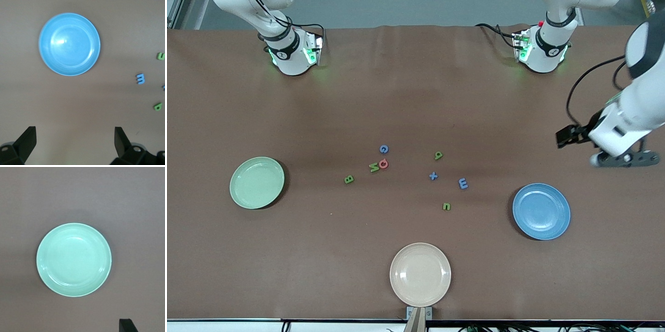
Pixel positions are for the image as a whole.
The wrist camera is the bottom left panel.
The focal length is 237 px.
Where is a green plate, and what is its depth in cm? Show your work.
Pixel: (74, 260)
Edge pixels: (36, 259), (111, 259)
Span in the image = 111 - 36 = 75 px
True span ~ 20.0 cm
Distance from the camera = focal length * true span / span in the image = 237 * 20.0 / 75 = 63.2 cm
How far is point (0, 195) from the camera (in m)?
0.641
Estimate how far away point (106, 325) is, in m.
0.660
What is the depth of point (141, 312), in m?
0.657
